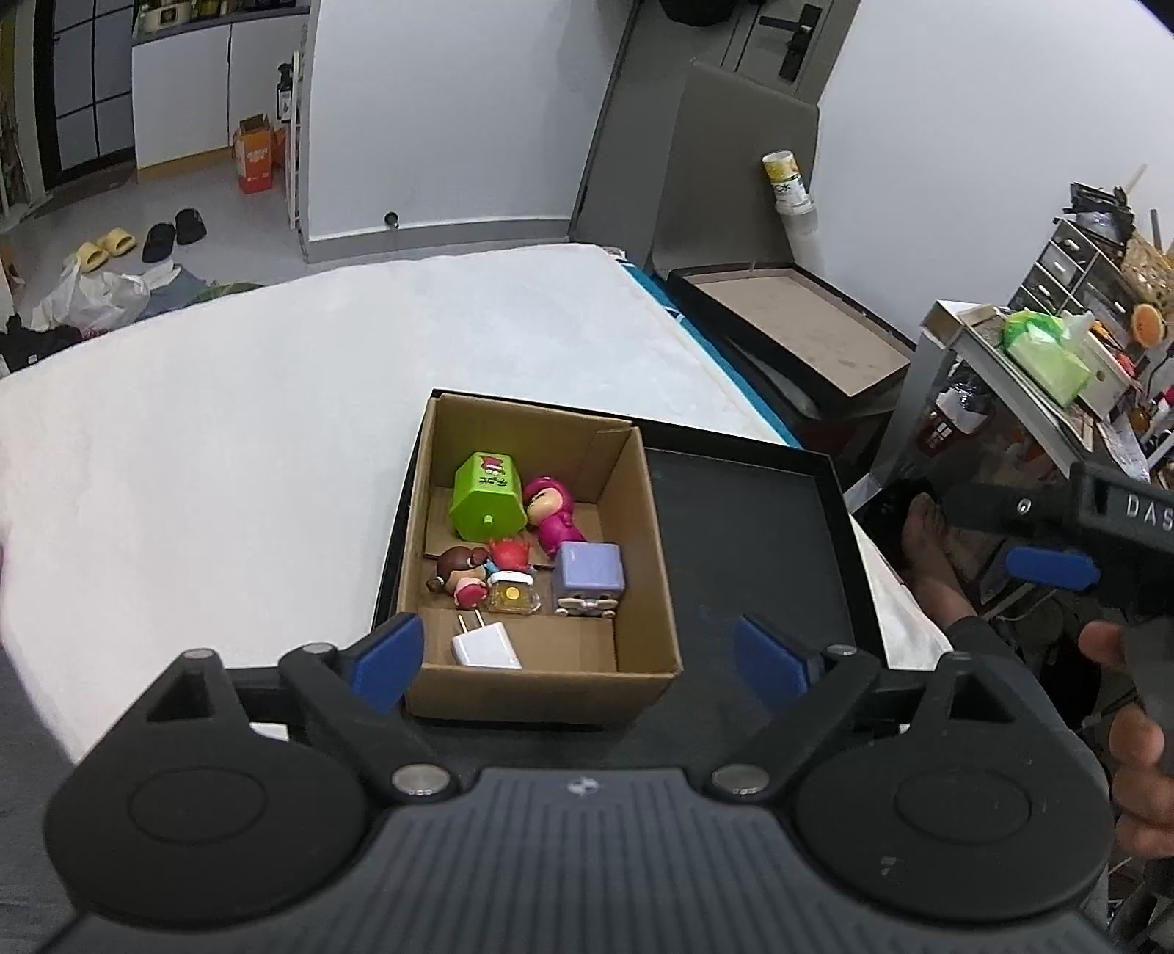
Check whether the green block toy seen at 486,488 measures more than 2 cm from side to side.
yes
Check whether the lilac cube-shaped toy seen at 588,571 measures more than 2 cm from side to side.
yes
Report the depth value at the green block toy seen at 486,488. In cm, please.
37.9 cm
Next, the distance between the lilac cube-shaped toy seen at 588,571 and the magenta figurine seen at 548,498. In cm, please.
7.0 cm
